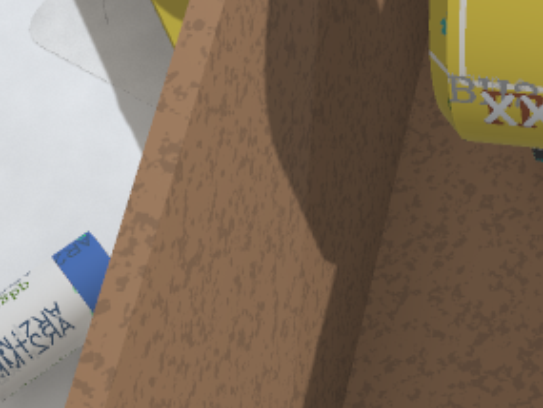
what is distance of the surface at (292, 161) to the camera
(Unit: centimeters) Roughly 48.3 cm from the viewpoint.
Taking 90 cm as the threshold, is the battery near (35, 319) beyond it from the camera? no
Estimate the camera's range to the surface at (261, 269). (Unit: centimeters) The camera is 46.6 cm from the surface at (261, 269).
